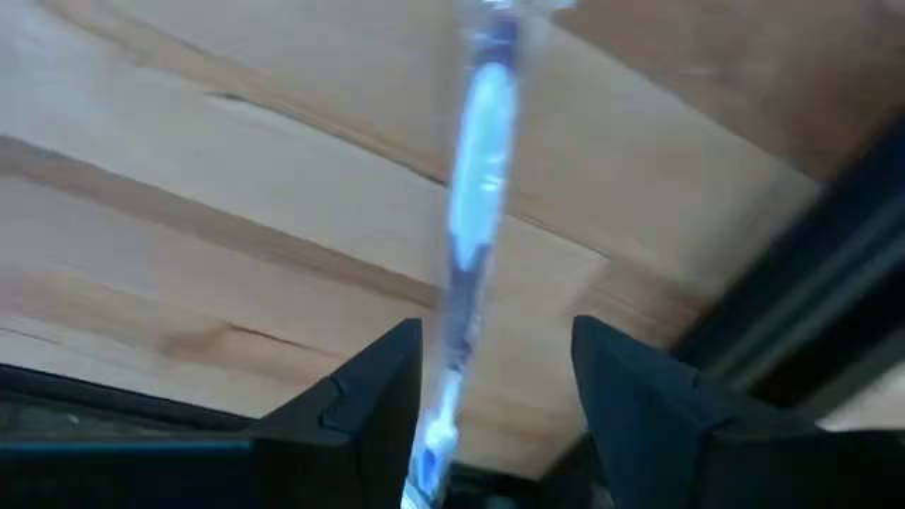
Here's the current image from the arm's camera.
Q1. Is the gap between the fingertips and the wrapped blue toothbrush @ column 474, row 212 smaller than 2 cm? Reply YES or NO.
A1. NO

